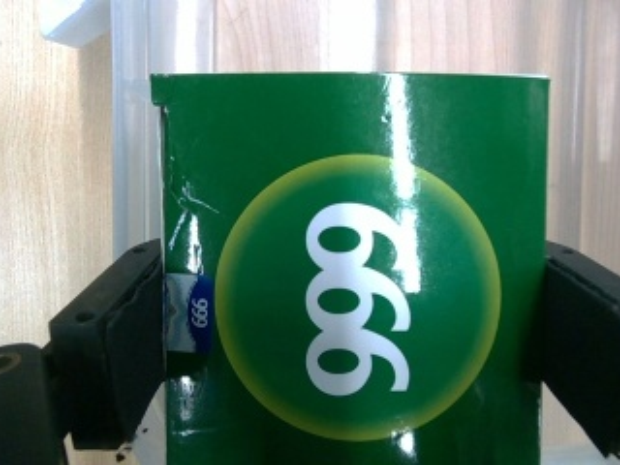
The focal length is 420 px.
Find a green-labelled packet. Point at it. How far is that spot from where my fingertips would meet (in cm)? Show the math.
Where the fingertips would meet: at (340, 264), depth ≈ 11.2 cm
Green-labelled packet: at (355, 181), depth ≈ 7.7 cm
Ahead = object depth - fingertip depth = 7.7 - 11.2 = -3.5 cm
Right of the fingertips ≈ 0.0 cm
Down from the fingertips ≈ -1.8 cm
Total distance = √(ahead² + right² + down²) = √((-3.5)² + 0.0² + (-1.8)²) = 3.9 cm
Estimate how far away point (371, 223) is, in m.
0.078
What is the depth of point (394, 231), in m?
0.078
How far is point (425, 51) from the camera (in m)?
0.195
